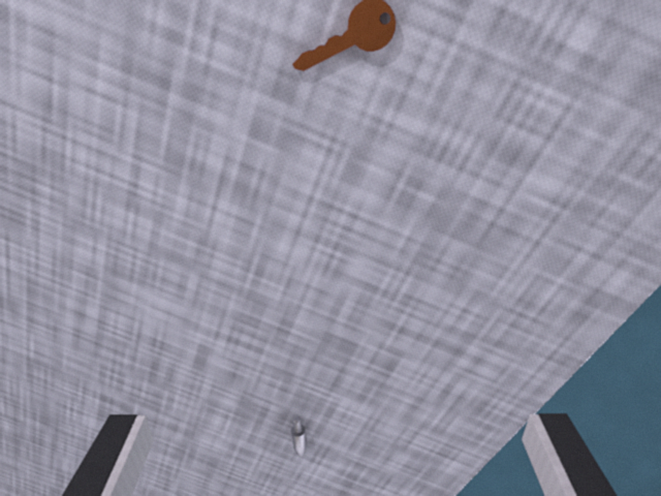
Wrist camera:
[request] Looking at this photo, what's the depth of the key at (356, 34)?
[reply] Roughly 16.9 centimetres.
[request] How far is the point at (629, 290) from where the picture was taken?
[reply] Roughly 20.7 centimetres.
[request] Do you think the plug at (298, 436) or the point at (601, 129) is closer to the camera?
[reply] The point at (601, 129).
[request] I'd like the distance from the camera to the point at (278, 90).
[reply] Roughly 18.7 centimetres.
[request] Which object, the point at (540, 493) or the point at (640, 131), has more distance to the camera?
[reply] The point at (540, 493).
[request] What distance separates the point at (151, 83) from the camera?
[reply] Roughly 19.4 centimetres.
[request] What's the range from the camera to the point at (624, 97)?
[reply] Roughly 16.8 centimetres.
